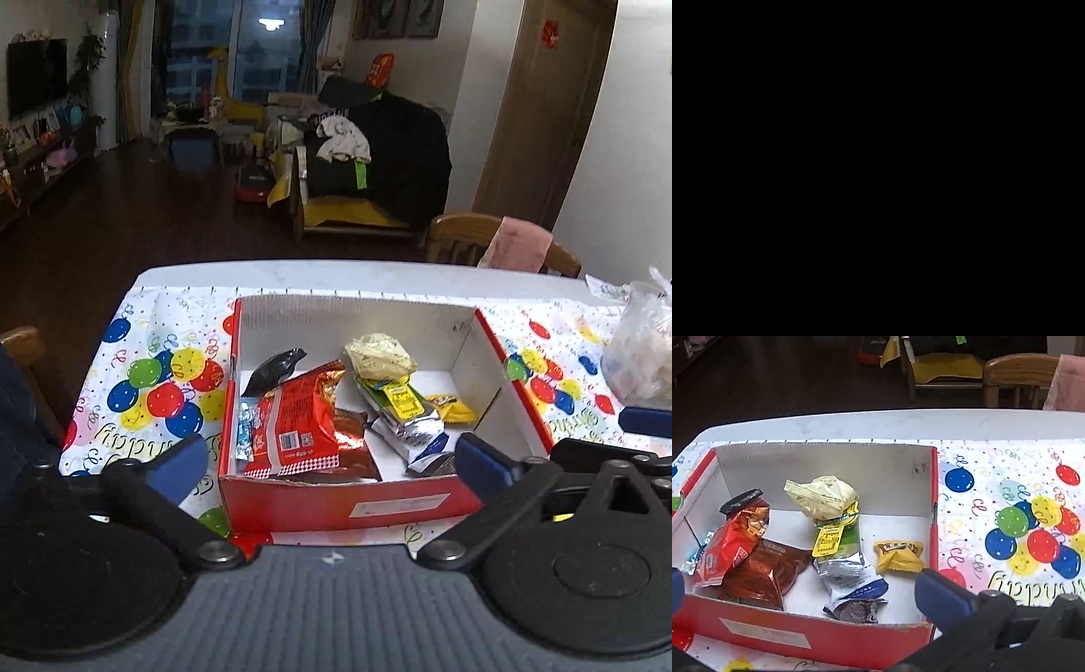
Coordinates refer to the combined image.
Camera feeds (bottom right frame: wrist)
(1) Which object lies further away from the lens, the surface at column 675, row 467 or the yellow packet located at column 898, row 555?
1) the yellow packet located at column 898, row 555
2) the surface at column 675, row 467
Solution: 2
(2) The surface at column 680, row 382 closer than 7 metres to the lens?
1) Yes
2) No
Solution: 1
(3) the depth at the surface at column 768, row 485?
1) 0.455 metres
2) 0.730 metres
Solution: 1
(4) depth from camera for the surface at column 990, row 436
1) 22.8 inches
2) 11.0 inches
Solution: 1
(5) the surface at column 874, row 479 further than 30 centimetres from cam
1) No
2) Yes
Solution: 2
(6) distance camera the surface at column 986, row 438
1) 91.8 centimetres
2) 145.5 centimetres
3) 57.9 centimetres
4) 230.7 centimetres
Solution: 3
